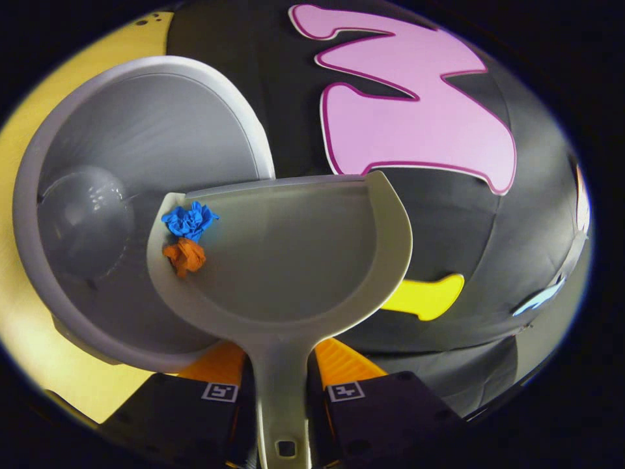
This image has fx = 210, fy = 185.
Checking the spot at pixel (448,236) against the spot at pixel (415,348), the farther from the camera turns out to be the spot at pixel (415,348).
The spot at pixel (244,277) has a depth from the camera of 0.154 m.
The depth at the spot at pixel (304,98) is 0.189 m.
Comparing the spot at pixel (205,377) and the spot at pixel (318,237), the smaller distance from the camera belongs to the spot at pixel (205,377).
